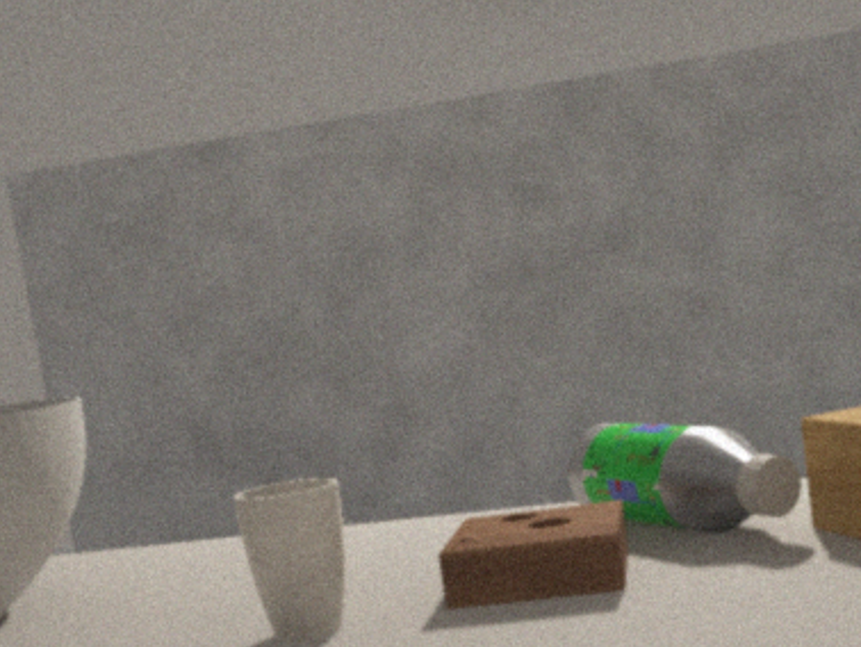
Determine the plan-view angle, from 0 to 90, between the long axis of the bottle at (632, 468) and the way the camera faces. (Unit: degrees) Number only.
26
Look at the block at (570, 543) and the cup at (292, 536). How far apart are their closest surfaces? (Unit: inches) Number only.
1.6
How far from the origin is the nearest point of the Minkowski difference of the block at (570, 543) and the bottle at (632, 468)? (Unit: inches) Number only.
0.9
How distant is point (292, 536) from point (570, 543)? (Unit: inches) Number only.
4.8
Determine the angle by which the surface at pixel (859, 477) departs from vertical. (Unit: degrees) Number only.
0
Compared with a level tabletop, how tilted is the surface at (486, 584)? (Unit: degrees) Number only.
90
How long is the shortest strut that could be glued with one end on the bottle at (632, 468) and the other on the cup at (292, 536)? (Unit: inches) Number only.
6.7
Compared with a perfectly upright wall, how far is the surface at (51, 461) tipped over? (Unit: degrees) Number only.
9
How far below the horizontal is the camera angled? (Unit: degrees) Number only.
1
